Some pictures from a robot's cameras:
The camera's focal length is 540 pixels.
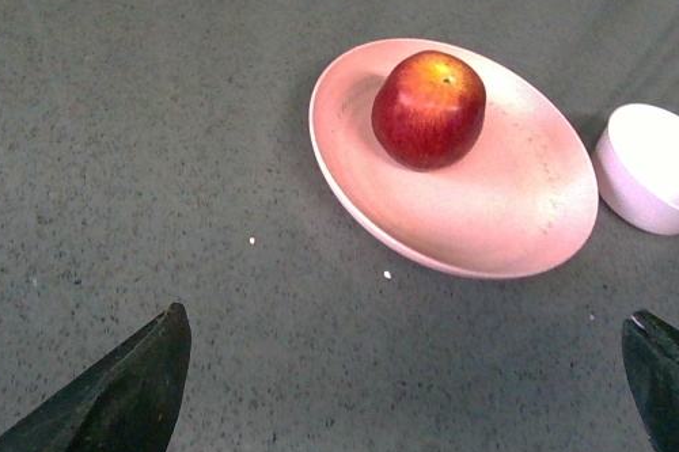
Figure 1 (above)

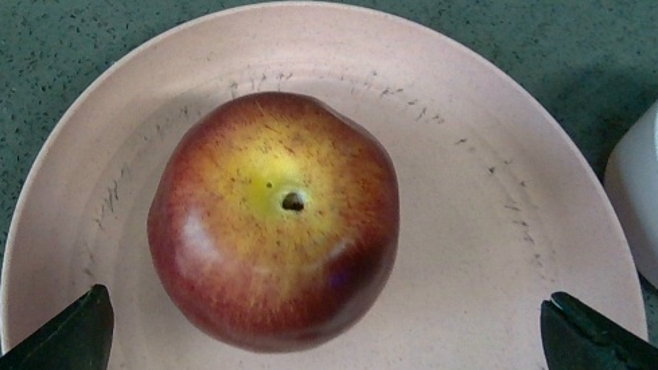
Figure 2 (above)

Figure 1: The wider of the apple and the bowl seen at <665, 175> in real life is the bowl.
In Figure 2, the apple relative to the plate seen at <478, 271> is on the left.
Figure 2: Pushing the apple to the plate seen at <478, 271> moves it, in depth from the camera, farther
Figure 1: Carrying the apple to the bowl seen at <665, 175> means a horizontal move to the right in the frame.
